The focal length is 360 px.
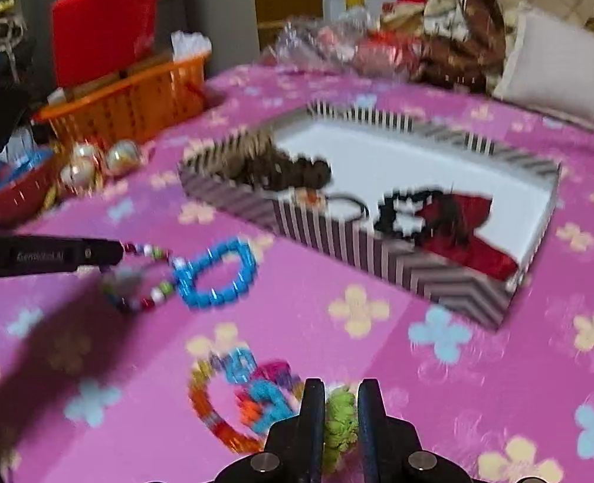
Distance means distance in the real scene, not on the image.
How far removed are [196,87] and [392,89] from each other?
38.7 cm

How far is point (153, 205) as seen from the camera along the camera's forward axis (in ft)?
1.240

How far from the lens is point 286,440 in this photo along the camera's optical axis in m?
0.084

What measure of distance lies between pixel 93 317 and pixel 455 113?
585 millimetres

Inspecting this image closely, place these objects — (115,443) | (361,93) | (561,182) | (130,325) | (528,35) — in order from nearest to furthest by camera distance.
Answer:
(115,443) → (130,325) → (561,182) → (361,93) → (528,35)

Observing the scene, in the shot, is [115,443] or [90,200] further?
[90,200]

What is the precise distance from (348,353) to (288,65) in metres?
0.895

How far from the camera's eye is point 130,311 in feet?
0.811

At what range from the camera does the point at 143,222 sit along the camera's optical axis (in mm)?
349

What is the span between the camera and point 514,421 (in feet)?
0.477

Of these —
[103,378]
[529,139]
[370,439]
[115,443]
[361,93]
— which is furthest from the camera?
[361,93]

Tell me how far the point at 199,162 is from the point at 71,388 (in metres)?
0.260

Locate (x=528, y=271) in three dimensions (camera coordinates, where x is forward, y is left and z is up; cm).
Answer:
(23.4, -17.4, -1.8)

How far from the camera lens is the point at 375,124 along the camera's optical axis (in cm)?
43.7

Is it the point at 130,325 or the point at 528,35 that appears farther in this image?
the point at 528,35

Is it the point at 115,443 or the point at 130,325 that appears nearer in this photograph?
the point at 115,443

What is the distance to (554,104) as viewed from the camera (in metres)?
0.683

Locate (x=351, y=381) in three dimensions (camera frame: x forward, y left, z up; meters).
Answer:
(0.182, -0.029, -0.074)

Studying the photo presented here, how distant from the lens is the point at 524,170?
32.9 cm

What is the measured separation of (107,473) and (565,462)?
0.243 metres

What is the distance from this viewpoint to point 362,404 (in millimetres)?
99

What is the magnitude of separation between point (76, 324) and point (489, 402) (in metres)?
0.289

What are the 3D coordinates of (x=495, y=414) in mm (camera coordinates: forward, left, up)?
(152, -102, -87)
